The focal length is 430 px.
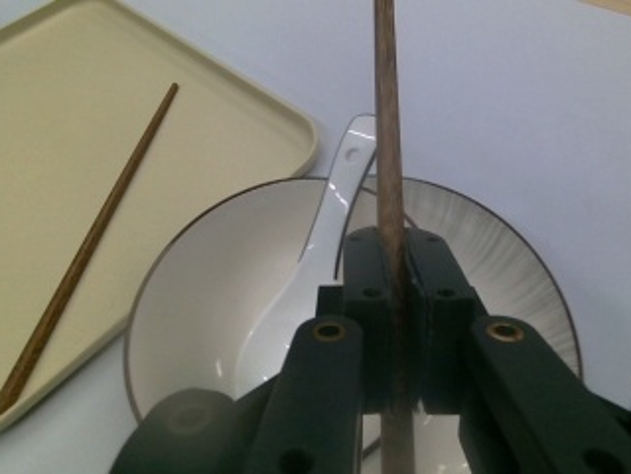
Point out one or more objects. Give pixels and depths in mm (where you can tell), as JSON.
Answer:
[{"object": "white bowl", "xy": [221, 326], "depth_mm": 184}, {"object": "chopstick", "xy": [387, 127]}]

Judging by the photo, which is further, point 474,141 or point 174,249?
point 474,141

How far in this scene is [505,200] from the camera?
23.9cm

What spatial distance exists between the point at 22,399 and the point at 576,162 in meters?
0.326

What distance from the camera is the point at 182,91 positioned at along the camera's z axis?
34.8 cm

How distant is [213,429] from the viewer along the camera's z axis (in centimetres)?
5.5

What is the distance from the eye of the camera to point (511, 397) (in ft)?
0.178

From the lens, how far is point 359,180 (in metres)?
0.168

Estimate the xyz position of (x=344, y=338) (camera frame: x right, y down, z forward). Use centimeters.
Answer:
(0.5, 1.7, 7.0)

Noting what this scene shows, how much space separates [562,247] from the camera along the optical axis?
21.7 cm

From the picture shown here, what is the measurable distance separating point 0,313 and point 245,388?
0.595 feet

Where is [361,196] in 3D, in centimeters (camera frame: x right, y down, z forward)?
(1.9, -1.6, 16.9)

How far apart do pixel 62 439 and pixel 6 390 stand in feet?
0.144

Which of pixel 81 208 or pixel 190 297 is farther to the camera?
pixel 81 208

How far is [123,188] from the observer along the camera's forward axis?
303 millimetres

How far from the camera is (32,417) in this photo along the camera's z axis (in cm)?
23.1

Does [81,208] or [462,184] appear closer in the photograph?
[462,184]

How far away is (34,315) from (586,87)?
14.72 inches
